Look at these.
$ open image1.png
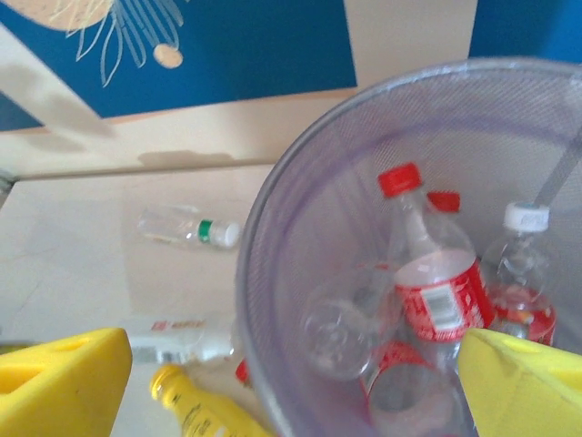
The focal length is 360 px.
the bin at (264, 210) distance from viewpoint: 22.3 cm
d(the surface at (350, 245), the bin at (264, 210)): 12.6 cm
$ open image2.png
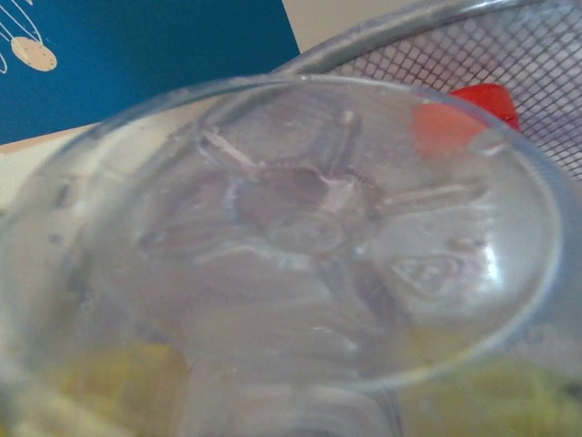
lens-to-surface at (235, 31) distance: 28.0 cm
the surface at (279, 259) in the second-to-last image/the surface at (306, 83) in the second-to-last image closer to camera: the surface at (279, 259) in the second-to-last image
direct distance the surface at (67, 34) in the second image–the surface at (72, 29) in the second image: 0.8 cm
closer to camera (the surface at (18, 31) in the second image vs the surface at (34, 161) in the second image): the surface at (18, 31) in the second image
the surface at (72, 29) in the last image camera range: 28.7 cm
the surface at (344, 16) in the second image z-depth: 26.3 cm
